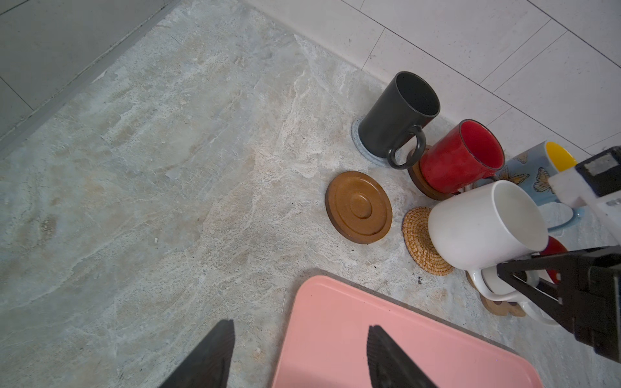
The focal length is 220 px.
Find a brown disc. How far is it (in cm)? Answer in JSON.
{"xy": [359, 208], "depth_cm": 33.5}
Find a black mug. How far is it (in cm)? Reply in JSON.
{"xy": [406, 107], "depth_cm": 30.4}
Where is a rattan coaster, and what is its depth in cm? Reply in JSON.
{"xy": [421, 249], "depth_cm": 34.4}
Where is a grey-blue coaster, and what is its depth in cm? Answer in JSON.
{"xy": [378, 160], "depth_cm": 38.9}
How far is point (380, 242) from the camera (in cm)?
33.2
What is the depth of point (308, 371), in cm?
23.8
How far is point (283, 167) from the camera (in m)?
0.328
